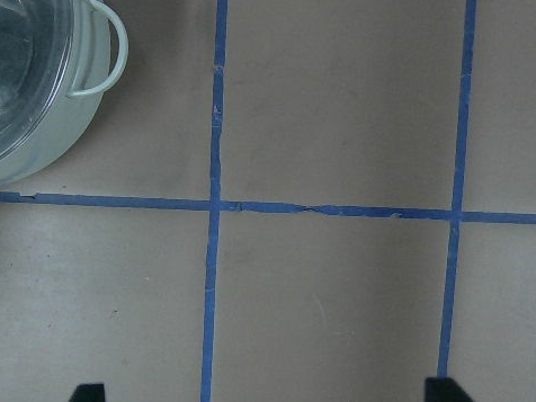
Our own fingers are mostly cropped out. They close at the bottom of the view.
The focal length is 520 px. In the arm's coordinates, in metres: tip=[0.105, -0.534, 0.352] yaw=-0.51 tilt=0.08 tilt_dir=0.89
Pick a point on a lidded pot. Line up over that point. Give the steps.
Lidded pot: at (76, 101)
Where the gripper would land: (234, 256)
Error right in the image ≈ -0.119 m
Error up in the image ≈ 0.134 m
Image right, in the arm's axes = (cos(yaw), sin(yaw)) = (cos(-0.51), sin(-0.51)) = (0.873, -0.488)
Image up, in the arm's axes = (-sin(yaw), cos(yaw)) = (0.488, 0.873)
Move = error right · image right + error up · image up = -0.119 · (0.873, -0.488) + 0.134 · (0.488, 0.873) = (-0.038, 0.175) m
New position = tip + move = (0.105, -0.534) + (-0.038, 0.175) = (0.067, -0.359) m
Distance to move = √((-0.038)² + 0.175²) = 0.179 m
Already lined up (within 0.02 m)? 0.179 ≥ 0.02, so no
